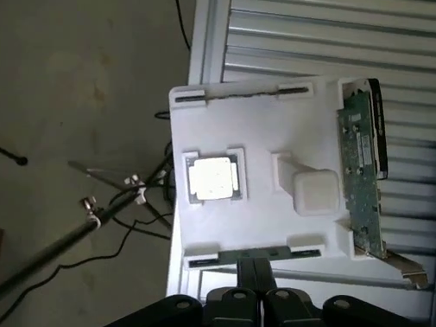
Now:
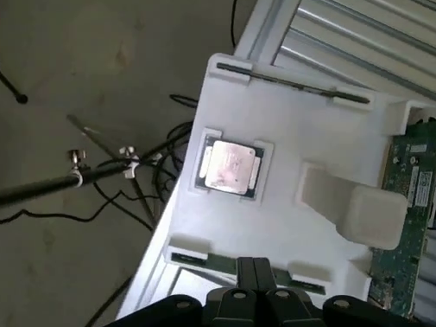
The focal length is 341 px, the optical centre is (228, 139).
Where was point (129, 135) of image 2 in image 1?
[130, 159]
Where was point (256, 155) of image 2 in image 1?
[232, 161]
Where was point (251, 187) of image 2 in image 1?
[236, 188]
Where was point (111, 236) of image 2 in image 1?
[144, 259]
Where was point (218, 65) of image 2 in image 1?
[176, 100]
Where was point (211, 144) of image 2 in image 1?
[193, 164]
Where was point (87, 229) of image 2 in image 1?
[119, 261]
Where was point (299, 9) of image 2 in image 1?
[229, 27]
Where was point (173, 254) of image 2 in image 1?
[190, 262]
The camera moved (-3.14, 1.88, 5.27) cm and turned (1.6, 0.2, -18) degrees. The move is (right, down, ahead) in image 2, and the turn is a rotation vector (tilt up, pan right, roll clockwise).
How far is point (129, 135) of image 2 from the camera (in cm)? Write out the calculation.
Match in image 1: (130, 159)
Lens distortion: small
Without the rotation = (130, 159) rotated by (-1.6, -0.2, 18) degrees = (126, 137)
Parallax in x = 126 − 129 = -3 px, too small to triangulate
Depth by eye ≈ 117.8 cm
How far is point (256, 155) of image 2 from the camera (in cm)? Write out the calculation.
Match in image 1: (232, 161)
Lens distortion: small
Without the rotation = (232, 161) rotated by (-1.6, -0.2, 18) degrees = (222, 170)
Parallax in x = 222 − 256 = -34 px
Pixels from centre = 222 − 228 = -6 px
Depth = (focal length × move right − pixels from centre × move ahead) / parallax = (341 × (-3.14) − (-6) × 5.27) / (-34) = (-1070.74 − (-31.62)) / (-34) = -1039.12 / (-34) = 30.6 cm
